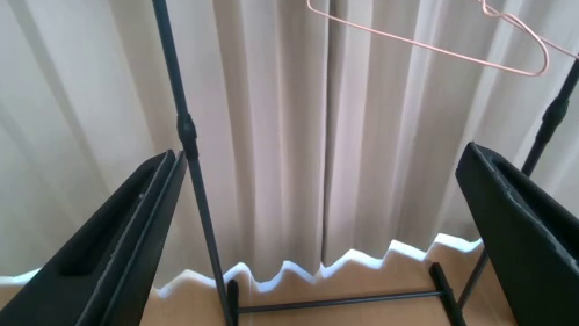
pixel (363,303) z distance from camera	132.4 centimeters.
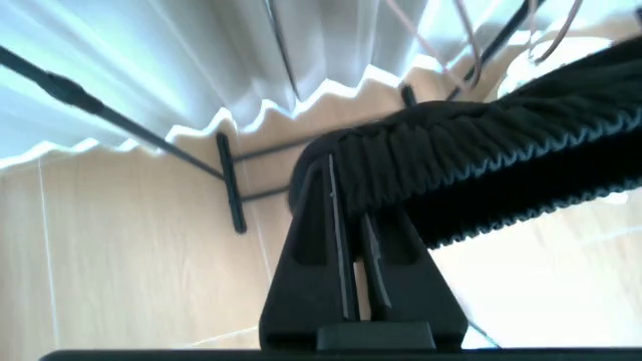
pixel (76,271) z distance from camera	124.4 centimeters.
